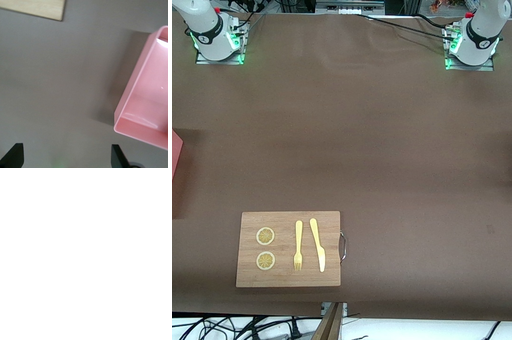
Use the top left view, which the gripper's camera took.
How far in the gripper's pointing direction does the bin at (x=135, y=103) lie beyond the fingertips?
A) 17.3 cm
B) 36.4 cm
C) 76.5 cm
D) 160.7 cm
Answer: B) 36.4 cm
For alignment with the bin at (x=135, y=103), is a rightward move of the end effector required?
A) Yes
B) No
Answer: A) Yes
